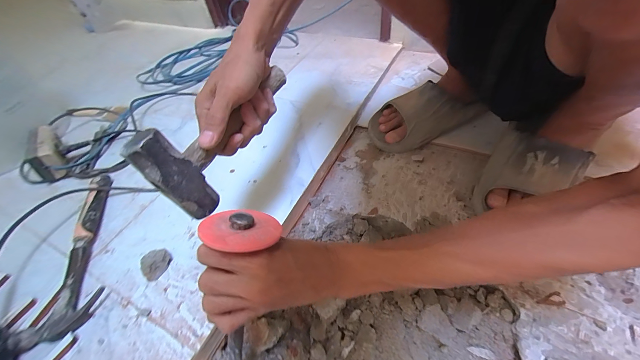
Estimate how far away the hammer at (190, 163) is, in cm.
31.9
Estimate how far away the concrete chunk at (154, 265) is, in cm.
39.5
